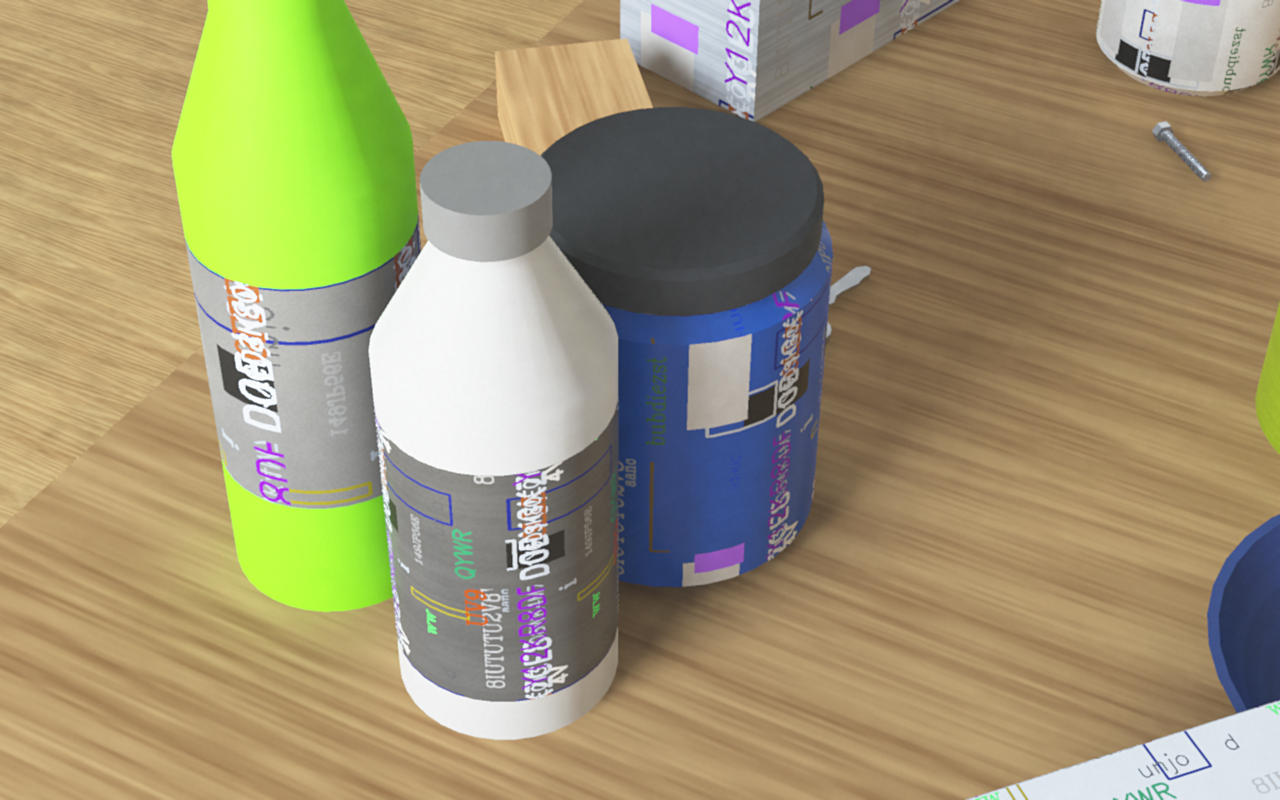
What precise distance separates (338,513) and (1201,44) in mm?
396

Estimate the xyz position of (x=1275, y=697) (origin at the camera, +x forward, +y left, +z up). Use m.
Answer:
(0.562, -0.170, -0.080)

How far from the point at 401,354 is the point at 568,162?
97 mm

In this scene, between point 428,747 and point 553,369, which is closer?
point 553,369

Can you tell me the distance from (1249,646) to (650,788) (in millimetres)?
166

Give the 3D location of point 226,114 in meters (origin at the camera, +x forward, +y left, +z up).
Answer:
(0.500, 0.098, 0.068)

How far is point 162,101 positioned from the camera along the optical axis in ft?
6.97

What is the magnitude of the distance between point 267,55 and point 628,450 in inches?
5.72

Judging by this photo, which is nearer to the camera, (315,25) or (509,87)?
(315,25)

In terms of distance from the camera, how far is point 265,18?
1.600ft

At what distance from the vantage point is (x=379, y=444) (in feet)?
1.71

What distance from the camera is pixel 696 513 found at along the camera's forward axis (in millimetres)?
578

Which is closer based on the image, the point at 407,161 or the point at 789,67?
the point at 407,161

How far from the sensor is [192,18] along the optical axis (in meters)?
2.25

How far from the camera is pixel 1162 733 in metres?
0.56

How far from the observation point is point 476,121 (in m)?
0.79

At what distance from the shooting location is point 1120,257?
0.73 metres
